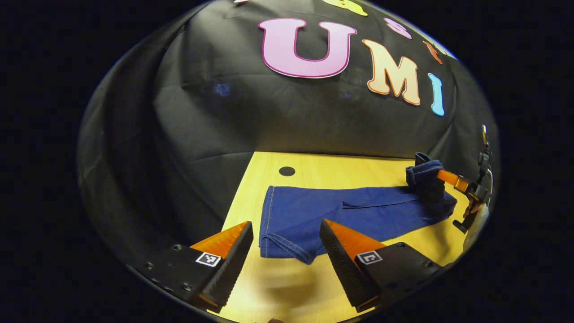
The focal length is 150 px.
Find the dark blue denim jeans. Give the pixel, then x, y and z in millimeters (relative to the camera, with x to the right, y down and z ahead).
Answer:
(332, 215), at (103, 133, 298)

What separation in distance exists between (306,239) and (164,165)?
576mm

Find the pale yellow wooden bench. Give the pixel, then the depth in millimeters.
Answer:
[358,168], 502 millimeters

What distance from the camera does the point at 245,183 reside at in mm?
417

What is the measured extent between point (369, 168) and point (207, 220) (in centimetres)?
84.6

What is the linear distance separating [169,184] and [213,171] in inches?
8.60

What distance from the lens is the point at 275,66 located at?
13.20 inches

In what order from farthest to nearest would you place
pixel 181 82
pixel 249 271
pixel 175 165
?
pixel 175 165
pixel 181 82
pixel 249 271

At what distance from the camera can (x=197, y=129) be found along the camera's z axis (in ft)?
1.490

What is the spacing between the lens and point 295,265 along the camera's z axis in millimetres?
194

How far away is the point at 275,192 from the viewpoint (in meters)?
0.368

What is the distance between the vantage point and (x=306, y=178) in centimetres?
44.5

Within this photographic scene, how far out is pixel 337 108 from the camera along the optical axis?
0.435 metres

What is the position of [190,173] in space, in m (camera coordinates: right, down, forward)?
(-0.430, 0.046, 0.539)

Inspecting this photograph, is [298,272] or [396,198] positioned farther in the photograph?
[396,198]

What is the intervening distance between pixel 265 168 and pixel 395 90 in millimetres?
613

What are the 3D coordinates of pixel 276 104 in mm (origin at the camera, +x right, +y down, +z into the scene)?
(-32, -220, 430)

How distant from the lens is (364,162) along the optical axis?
0.542m
